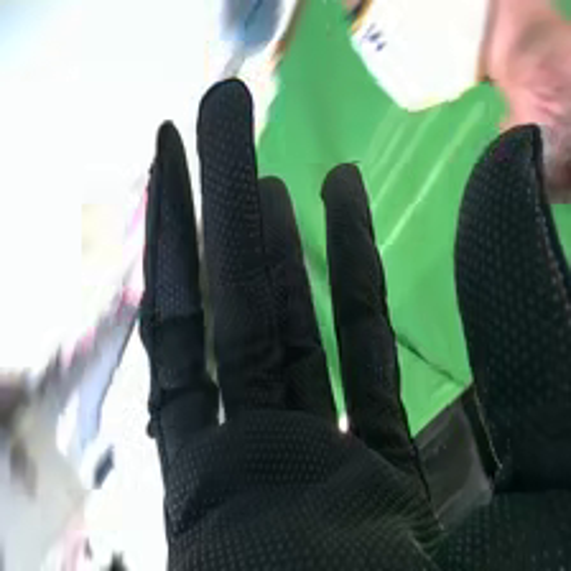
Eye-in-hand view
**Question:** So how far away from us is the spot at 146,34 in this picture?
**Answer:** 138 millimeters

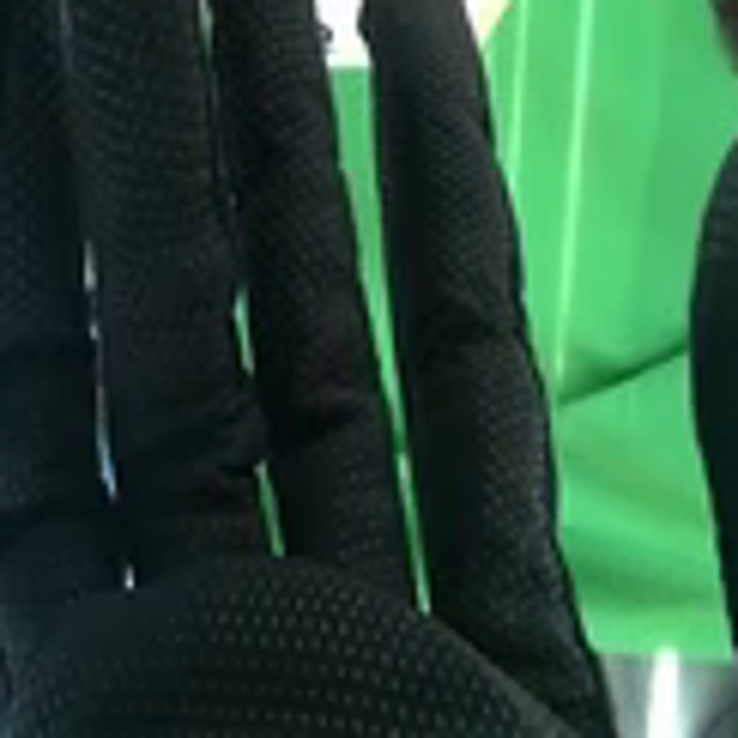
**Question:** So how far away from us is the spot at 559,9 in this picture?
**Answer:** 1180 millimeters

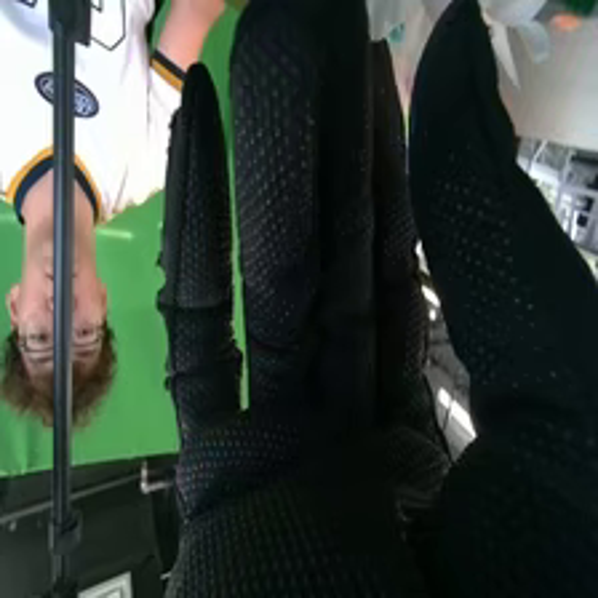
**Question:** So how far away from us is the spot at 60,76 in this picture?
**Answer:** 320 millimeters

